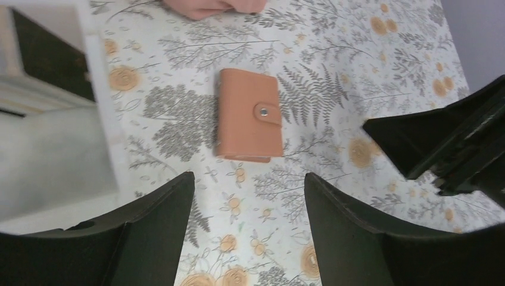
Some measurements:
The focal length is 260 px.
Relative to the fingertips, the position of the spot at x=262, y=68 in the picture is higher.
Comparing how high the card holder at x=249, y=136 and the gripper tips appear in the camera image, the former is higher.
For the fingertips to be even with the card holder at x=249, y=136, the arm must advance 4.6in.
